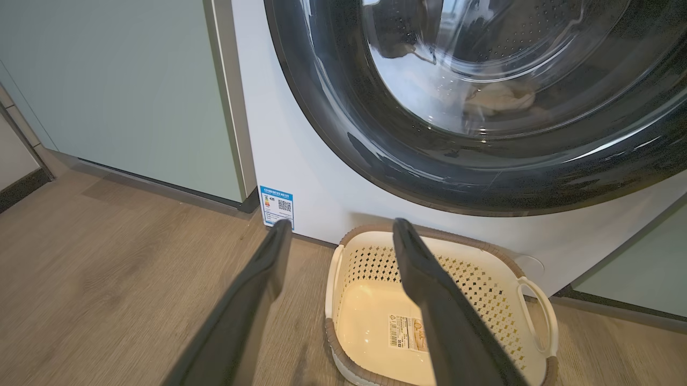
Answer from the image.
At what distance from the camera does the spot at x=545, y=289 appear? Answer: About 478 mm
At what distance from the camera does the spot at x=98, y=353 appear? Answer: About 409 mm
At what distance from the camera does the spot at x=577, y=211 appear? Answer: About 352 mm
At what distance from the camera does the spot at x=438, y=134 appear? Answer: About 344 mm
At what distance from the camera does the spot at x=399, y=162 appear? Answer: About 342 mm
